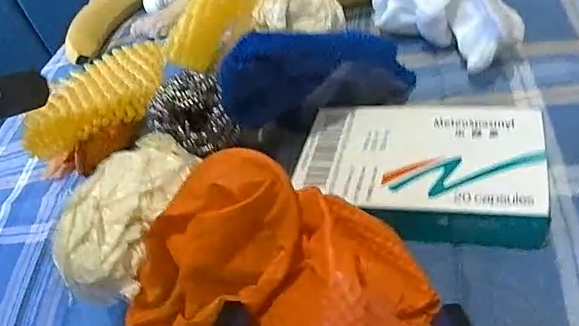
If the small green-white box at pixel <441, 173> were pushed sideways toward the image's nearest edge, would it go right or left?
right
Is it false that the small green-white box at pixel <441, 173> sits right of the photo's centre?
no
